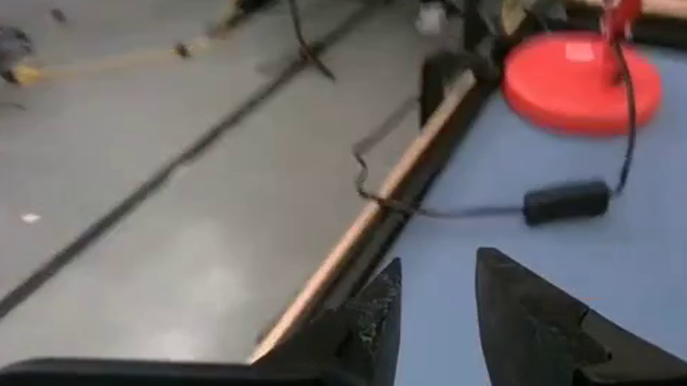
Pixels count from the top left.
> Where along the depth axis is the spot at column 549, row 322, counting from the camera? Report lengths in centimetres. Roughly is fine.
7 cm
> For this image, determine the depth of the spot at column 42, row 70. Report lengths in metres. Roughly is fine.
2.64 m
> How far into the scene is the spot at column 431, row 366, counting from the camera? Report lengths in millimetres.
270 mm
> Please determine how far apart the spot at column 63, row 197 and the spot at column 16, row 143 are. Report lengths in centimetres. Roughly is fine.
53 cm
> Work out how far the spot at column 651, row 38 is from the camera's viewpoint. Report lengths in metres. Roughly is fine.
0.50 m
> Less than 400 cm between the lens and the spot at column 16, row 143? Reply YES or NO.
YES
